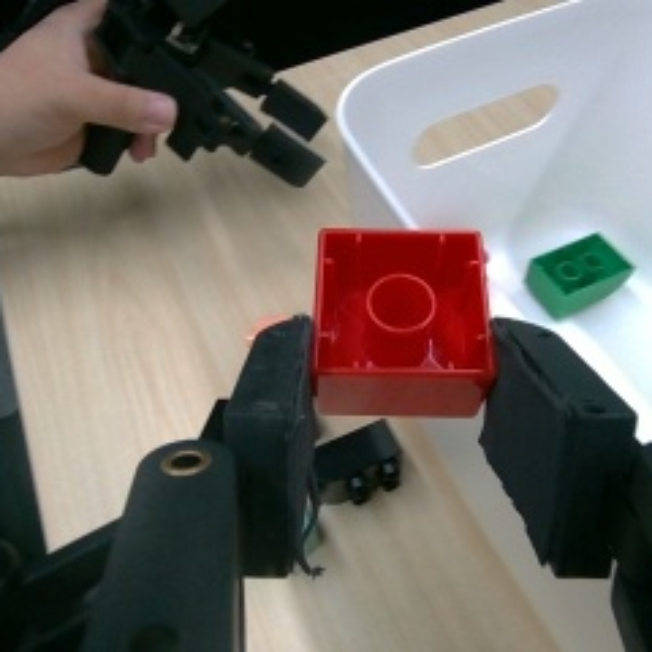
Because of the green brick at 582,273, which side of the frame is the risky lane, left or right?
right
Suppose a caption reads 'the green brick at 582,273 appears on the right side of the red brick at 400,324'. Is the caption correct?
yes
